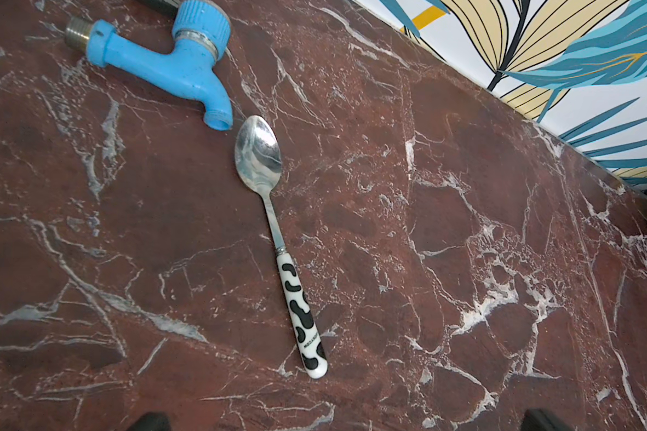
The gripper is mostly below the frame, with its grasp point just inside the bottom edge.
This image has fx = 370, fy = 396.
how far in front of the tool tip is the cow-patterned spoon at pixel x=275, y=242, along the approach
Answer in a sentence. Along the gripper's pointing direction, the cow-patterned spoon at pixel x=275, y=242 lies ahead of the fingertips by 0.171 meters.
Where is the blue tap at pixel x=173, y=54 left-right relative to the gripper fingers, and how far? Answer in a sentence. The lateral move that lines the hand up with the blue tap at pixel x=173, y=54 is 0.121 meters left.
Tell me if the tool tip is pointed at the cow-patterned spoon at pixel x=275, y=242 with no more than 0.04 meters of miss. No
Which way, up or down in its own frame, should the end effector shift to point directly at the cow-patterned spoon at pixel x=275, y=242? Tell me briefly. Go down.
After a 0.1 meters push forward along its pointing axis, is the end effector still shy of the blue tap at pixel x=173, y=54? Yes
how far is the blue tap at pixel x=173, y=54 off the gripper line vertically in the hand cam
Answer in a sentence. The TCP, moving up or down in the tool frame to center on the blue tap at pixel x=173, y=54, needs to go 0.067 meters up.
